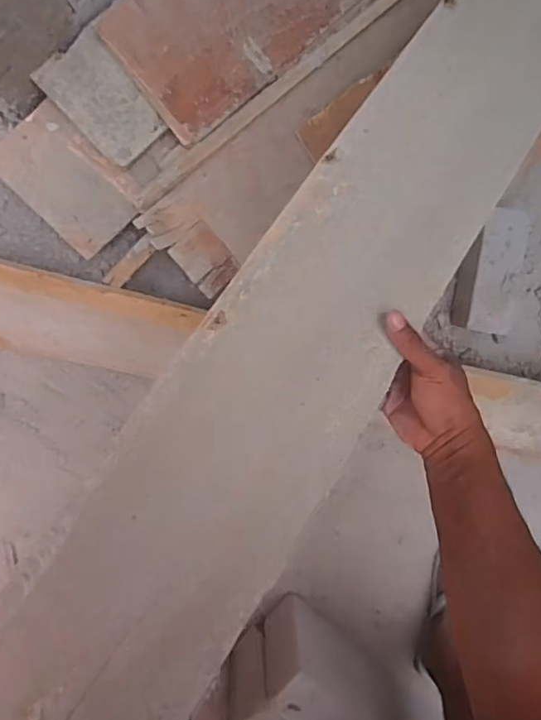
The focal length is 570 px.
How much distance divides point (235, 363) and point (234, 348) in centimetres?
1.5

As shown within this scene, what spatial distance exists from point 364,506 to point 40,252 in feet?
2.26

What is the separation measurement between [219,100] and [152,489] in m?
0.56

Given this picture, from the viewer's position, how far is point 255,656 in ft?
3.20

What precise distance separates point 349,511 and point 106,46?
809 millimetres

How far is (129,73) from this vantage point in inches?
29.72

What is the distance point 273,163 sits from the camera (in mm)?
806

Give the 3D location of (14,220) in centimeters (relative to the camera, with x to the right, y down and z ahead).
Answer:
(-39.9, -23.4, 90.5)

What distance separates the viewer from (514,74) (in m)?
0.56

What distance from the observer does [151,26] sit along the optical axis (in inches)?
28.63

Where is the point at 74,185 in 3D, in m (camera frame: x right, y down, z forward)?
(-0.290, -0.275, 0.853)

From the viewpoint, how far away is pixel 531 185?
0.90 meters

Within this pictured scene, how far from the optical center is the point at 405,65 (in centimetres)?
56.5

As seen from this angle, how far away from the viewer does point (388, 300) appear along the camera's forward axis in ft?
1.73

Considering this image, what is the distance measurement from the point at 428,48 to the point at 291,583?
833 millimetres

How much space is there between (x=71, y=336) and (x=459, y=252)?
2.034ft

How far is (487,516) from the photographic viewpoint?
0.46 metres

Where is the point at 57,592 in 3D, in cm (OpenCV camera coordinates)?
(-16.4, 17.6, 48.2)
